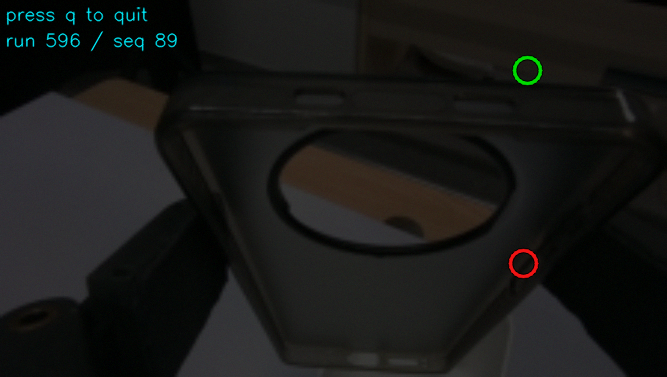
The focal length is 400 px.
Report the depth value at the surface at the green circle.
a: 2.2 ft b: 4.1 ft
b: 4.1 ft

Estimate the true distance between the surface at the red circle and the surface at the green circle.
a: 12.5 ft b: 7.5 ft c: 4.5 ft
c: 4.5 ft

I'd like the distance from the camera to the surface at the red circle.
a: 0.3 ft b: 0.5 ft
a: 0.3 ft

